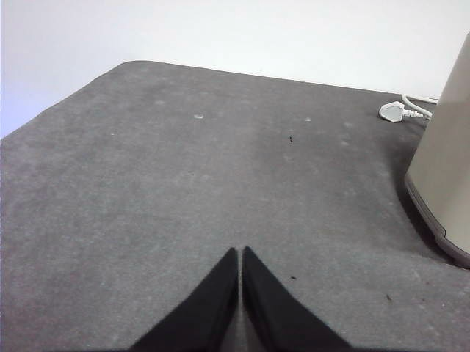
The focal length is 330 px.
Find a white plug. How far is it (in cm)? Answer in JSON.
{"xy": [392, 111], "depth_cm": 57.1}
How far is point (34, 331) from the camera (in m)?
0.212
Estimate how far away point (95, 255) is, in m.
0.268
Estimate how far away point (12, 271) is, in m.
0.248
